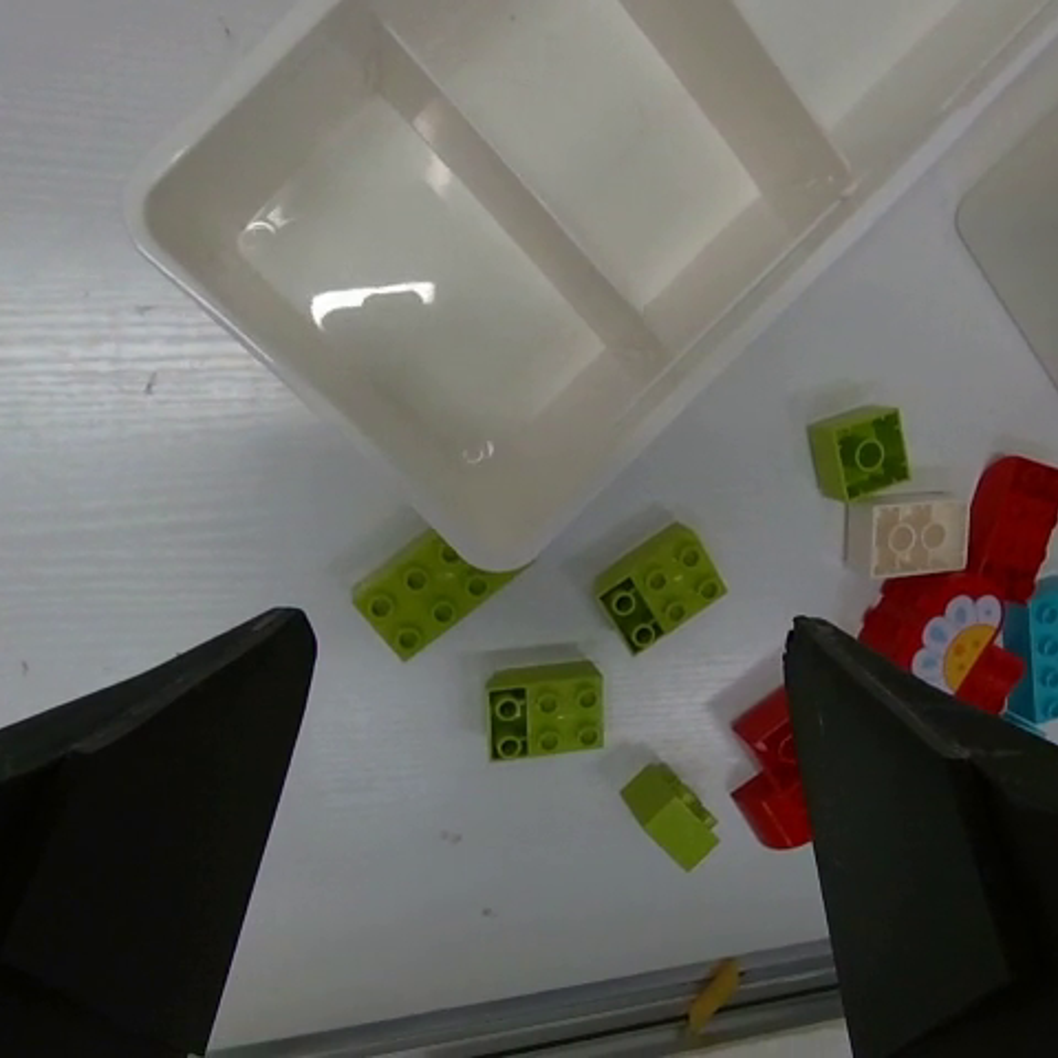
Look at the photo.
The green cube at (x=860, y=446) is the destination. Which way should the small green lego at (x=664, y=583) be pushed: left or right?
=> Right
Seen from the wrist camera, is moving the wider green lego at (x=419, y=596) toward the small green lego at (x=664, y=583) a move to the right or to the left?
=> Right
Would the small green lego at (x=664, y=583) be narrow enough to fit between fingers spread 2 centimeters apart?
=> No
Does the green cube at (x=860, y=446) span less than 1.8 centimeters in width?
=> No
